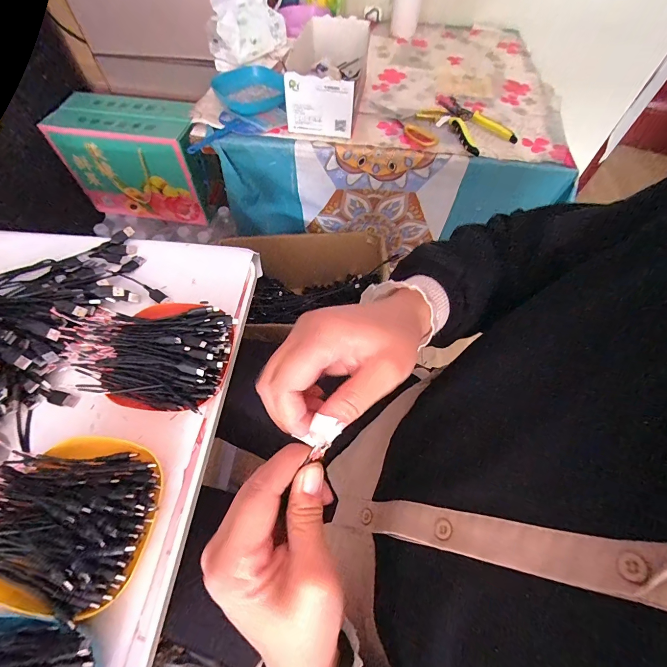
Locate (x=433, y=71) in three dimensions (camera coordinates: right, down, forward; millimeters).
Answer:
(222, -584, 747)

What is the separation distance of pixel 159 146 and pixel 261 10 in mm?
346

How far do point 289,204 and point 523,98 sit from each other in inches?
21.31

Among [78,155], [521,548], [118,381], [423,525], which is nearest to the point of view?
[521,548]

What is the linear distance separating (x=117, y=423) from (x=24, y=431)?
0.101 metres

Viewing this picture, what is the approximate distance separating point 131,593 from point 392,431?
270 millimetres

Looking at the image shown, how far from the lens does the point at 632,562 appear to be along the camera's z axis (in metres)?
0.150

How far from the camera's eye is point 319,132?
613mm

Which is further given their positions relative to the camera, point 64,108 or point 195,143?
point 64,108

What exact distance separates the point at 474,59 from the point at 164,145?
0.740m

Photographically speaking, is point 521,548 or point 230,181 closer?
point 521,548

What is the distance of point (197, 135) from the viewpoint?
62.3 cm

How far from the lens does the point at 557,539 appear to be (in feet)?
0.583

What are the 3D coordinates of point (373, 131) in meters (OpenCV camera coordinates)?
(0.075, -0.381, 0.634)

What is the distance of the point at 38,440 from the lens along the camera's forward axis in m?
0.370

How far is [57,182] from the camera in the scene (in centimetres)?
85.3

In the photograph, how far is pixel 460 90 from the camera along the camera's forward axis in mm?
697

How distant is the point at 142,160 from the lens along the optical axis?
77.4 cm

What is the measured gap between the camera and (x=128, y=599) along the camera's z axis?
29.0cm

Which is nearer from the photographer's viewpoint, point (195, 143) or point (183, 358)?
point (183, 358)

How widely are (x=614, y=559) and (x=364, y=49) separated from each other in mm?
846

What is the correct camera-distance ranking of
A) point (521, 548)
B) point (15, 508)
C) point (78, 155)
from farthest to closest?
point (78, 155) > point (15, 508) > point (521, 548)

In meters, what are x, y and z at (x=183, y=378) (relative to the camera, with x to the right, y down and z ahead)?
(-0.158, 0.048, 0.354)
